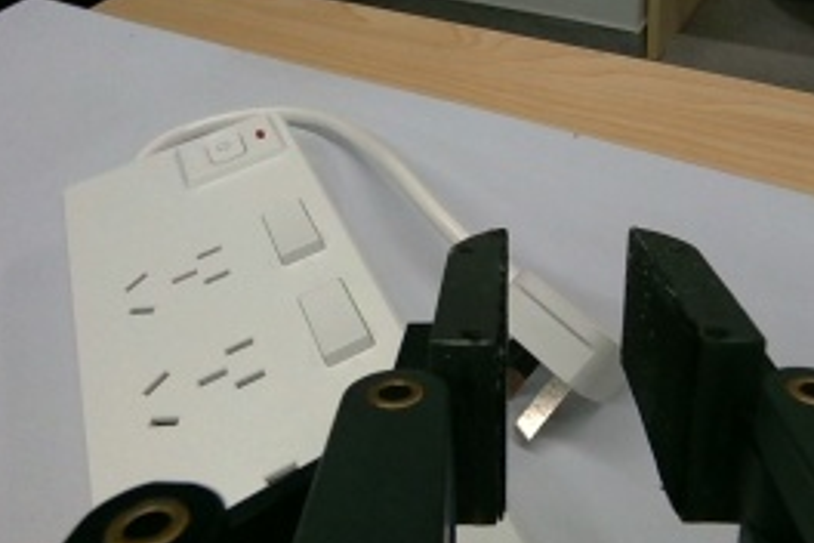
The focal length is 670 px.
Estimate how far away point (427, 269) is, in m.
0.235
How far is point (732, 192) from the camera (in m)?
0.247
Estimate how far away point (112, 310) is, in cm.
20.2
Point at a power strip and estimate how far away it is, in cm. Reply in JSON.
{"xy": [235, 319], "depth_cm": 19.4}
